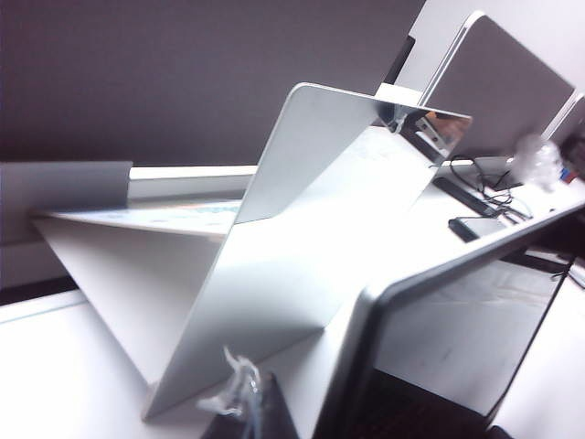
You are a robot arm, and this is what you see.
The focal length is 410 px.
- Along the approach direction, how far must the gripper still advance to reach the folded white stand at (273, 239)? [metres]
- The axial distance from the jaws to the folded white stand at (273, 239) is 0.120 metres.
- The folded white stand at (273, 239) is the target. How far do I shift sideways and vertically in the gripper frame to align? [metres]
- To line the gripper up with the folded white stand at (273, 239) in its own frame, it should move 0.006 metres to the left and 0.034 metres down.
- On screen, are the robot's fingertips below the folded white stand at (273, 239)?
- Yes.
